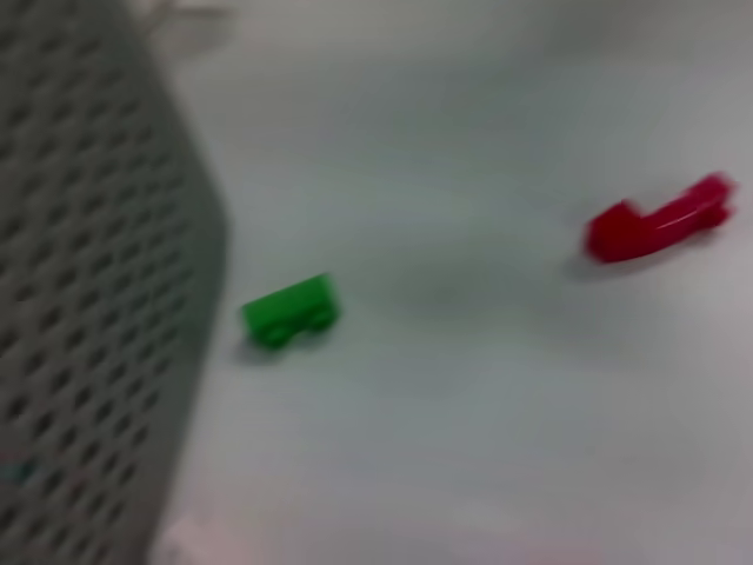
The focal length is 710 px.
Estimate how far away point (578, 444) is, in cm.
21.7
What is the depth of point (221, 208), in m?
0.248
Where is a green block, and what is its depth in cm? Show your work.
Position in the image: (304, 306)
Opposite edges: (249, 331), (333, 298)
Span in the image = sqrt((333 - 249)**2 + (331 - 298)**2) = 90 px
Actual span ~ 3.0 cm
Depth = focal length * actual span / span in the image = 710 * 3.0 / 90 = 23.7 cm
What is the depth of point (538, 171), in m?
0.268
